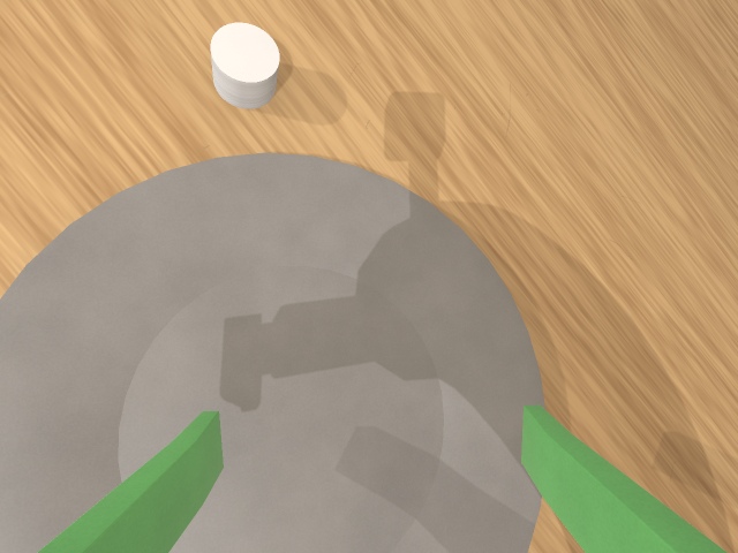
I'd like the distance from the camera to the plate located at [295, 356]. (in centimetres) 20.0 centimetres
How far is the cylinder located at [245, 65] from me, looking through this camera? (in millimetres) 200 millimetres
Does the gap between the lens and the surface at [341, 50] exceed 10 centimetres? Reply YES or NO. YES
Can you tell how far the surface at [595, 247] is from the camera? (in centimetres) 27.2 centimetres
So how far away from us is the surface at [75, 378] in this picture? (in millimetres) 168 millimetres
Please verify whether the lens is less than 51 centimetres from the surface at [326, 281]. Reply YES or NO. YES
